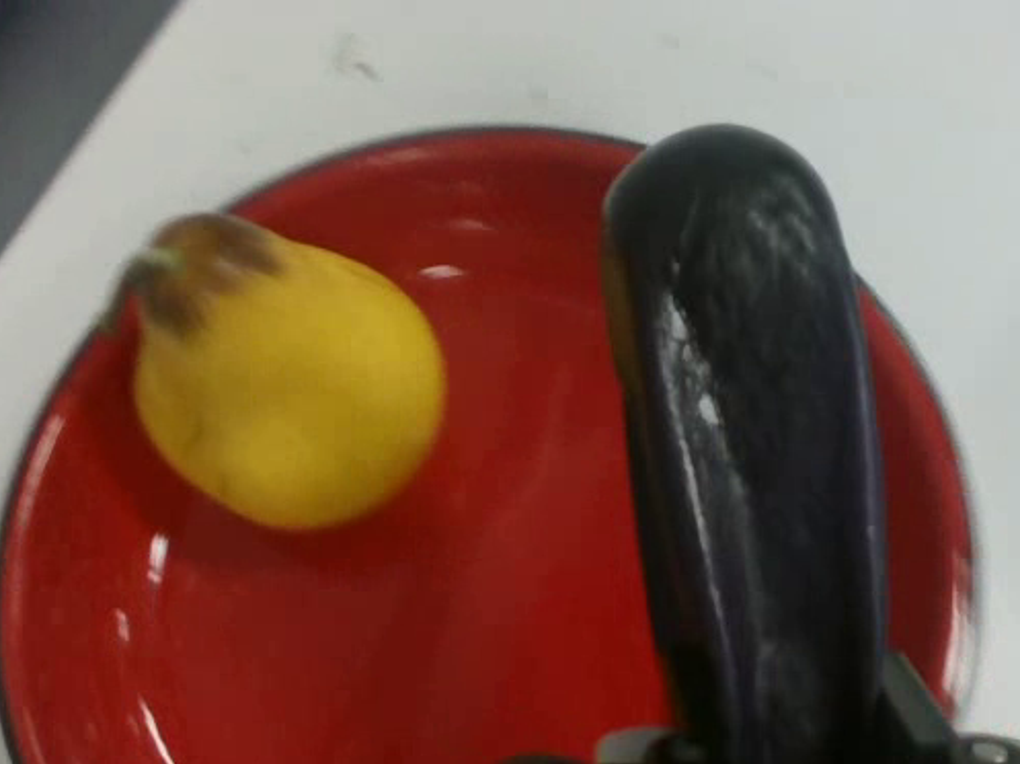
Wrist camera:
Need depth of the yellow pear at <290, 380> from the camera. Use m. 0.289
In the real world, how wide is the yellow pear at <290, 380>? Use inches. 3.1
